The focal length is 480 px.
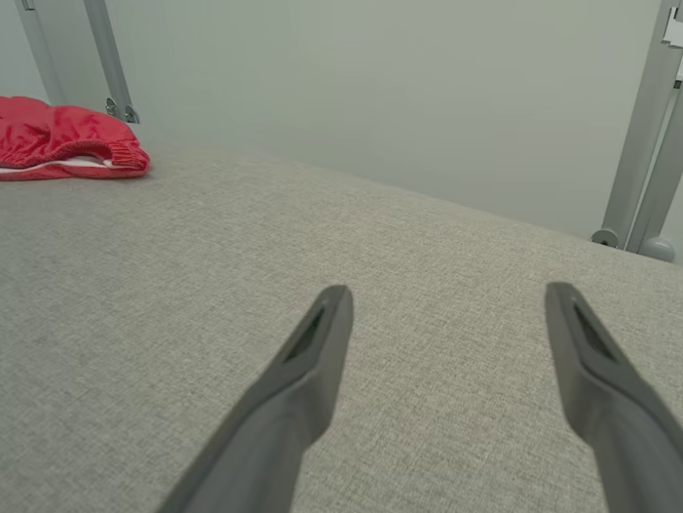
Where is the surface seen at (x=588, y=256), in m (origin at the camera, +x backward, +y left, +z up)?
(-0.309, -0.169, 0.000)

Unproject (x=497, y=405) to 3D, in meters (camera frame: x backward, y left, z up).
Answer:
(-0.197, -0.066, -0.064)

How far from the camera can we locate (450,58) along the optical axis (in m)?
0.616

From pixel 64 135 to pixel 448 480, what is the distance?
430 millimetres

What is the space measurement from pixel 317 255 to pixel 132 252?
0.113m

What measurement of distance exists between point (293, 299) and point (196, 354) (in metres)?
0.056

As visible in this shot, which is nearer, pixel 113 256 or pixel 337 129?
pixel 113 256

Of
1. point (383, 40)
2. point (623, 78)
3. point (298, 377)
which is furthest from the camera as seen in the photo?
point (383, 40)

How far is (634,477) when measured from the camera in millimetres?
59

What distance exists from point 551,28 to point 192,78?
2.182 feet

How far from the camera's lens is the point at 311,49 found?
0.749 m

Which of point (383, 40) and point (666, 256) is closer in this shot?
point (666, 256)

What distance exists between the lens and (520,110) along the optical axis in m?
0.589

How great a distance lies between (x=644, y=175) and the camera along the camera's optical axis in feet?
1.746

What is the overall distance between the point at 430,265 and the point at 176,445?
16.4 cm

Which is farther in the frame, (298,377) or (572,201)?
(572,201)

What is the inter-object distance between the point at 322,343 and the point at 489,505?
11.7cm

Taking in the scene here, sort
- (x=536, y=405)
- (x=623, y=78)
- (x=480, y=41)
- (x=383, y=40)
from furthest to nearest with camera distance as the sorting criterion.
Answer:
(x=383, y=40) > (x=480, y=41) > (x=623, y=78) > (x=536, y=405)

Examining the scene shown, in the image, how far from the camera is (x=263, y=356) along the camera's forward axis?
0.234 m

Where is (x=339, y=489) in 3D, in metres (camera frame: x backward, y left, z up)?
(-0.175, 0.001, -0.084)

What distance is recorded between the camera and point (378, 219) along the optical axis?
35.2 centimetres

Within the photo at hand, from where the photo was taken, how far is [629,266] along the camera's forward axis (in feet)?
0.971

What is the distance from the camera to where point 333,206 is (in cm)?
37.2
